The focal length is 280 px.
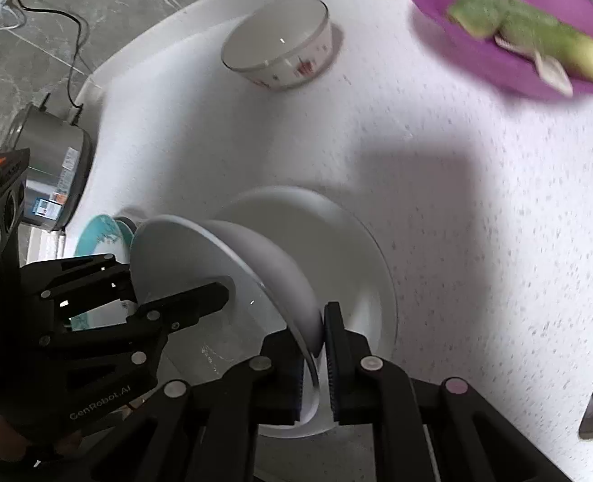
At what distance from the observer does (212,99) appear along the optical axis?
32.0cm

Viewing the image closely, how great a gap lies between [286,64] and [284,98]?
0.179 feet

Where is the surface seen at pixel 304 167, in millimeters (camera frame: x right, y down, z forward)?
(7, -66, 245)

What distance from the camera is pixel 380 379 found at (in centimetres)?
6.9

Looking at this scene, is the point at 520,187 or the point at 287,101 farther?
the point at 287,101

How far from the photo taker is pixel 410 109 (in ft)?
0.70

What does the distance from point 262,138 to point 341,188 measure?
0.10 metres

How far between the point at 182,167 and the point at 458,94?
315 mm

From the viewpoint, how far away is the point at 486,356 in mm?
160

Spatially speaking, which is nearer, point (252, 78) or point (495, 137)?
point (495, 137)

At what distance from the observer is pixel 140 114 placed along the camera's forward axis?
39.8 centimetres

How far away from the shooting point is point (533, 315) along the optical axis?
149 millimetres

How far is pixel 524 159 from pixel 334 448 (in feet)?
0.96

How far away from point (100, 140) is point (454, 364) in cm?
68.8

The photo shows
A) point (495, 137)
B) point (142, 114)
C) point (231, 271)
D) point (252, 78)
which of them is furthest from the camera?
point (142, 114)

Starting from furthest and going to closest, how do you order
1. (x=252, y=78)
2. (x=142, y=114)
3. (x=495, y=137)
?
(x=142, y=114), (x=252, y=78), (x=495, y=137)

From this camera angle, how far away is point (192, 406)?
0.211 feet

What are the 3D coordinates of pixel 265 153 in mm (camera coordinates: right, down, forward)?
(-31, -86, 266)

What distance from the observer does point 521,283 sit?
15.8cm

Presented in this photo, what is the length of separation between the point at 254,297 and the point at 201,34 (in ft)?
1.62

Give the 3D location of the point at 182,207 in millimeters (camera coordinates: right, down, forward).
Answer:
(-132, -37, 299)

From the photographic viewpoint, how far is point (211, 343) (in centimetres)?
16.0

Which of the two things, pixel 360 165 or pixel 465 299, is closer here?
pixel 465 299
